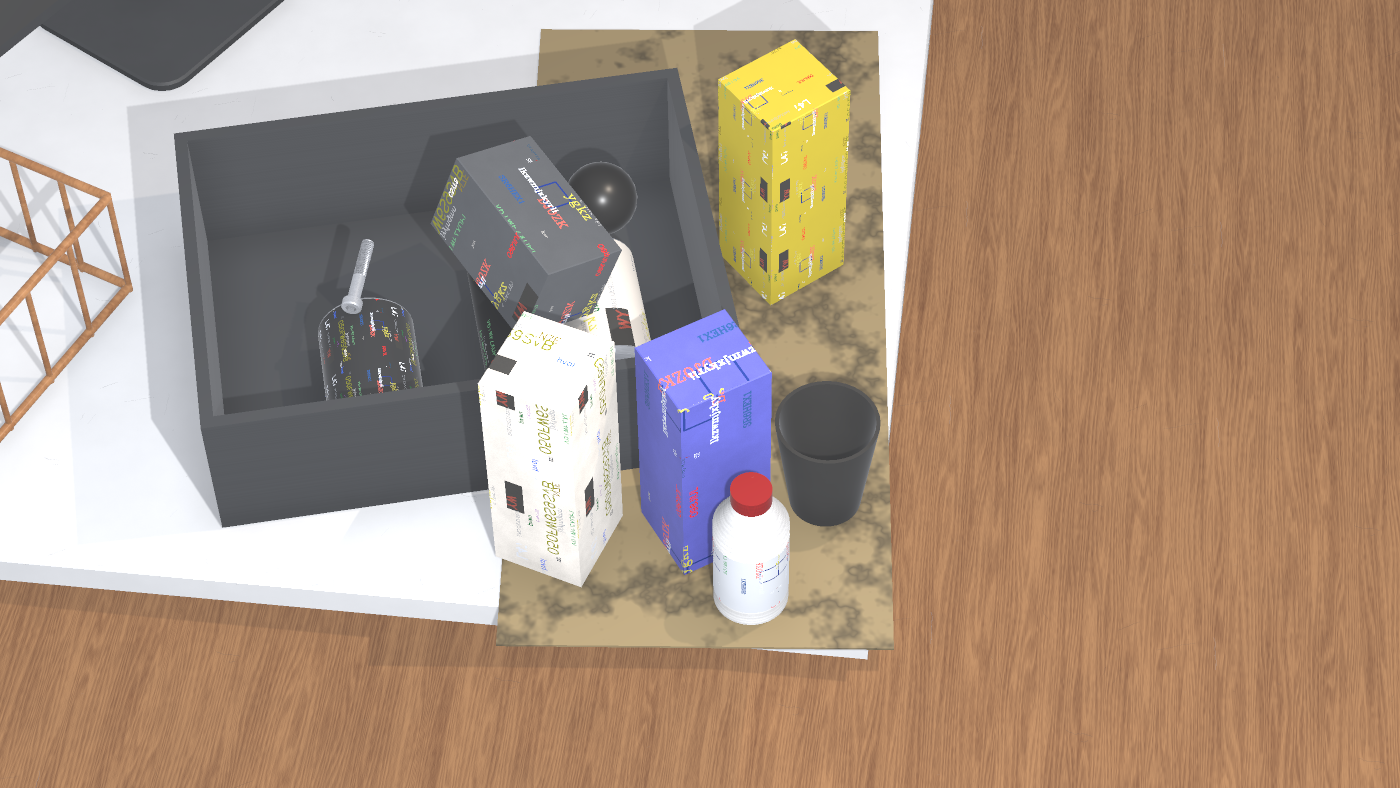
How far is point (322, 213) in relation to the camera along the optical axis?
2.485 meters

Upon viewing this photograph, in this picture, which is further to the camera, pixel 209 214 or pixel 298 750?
pixel 298 750

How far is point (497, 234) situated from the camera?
2280 mm

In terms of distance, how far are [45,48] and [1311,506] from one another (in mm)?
1457

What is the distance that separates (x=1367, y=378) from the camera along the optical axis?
134.64 inches

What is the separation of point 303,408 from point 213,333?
0.190 metres

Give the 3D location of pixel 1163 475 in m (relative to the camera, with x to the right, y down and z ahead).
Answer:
(0.505, 0.089, 3.337)

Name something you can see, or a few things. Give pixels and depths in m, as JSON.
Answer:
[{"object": "ball", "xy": [606, 193], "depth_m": 2.354}]

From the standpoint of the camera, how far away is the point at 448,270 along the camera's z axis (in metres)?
2.463

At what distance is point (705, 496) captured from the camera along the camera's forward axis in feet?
7.263

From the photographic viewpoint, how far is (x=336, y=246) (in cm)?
248.1

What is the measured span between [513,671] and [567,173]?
2.738 feet

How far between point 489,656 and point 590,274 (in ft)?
3.242

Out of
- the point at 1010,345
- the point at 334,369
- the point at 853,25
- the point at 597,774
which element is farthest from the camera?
the point at 1010,345

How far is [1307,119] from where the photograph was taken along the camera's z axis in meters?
3.673

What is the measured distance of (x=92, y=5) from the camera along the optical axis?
265.4 centimetres

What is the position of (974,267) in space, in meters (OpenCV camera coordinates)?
(0.316, -0.146, 3.530)

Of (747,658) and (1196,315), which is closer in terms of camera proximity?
(747,658)
